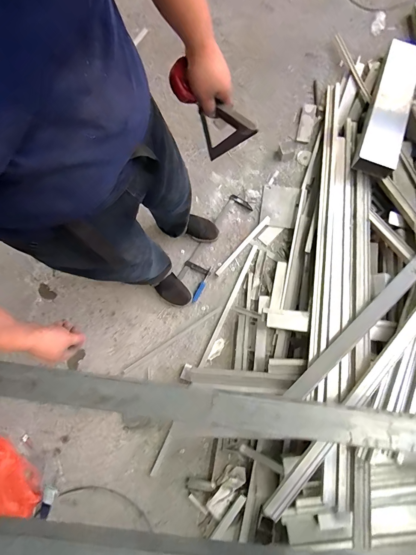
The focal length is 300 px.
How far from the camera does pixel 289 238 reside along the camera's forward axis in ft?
4.28

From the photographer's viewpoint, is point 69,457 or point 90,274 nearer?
point 90,274

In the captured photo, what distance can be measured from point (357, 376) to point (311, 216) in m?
0.68

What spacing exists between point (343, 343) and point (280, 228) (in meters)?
0.55

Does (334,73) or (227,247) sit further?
(334,73)

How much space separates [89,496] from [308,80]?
214.2 cm

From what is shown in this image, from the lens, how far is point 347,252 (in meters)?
1.22

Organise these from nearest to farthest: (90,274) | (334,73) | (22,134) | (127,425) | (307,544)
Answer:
(22,134), (90,274), (307,544), (127,425), (334,73)

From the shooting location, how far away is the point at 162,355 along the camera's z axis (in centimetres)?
125.6

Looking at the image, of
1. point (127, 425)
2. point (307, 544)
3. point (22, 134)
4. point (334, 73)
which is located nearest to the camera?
point (22, 134)

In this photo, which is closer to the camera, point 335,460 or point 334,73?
point 335,460

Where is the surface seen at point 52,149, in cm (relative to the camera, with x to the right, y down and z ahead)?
(-16.1, -13.3, 30.9)

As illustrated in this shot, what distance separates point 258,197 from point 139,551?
1287 mm

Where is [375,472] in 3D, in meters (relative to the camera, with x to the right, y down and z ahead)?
(0.592, 0.686, 1.051)

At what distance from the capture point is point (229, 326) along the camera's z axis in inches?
49.49

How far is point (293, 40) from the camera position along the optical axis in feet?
5.27

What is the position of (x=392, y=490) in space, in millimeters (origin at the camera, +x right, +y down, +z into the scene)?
(626, 723, 1010)

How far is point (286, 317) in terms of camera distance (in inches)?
45.03

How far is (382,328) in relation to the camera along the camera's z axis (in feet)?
3.70

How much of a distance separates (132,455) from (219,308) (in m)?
0.67

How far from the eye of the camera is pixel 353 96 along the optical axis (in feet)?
4.79

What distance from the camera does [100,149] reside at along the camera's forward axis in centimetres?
34.5

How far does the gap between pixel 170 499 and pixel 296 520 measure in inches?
18.25
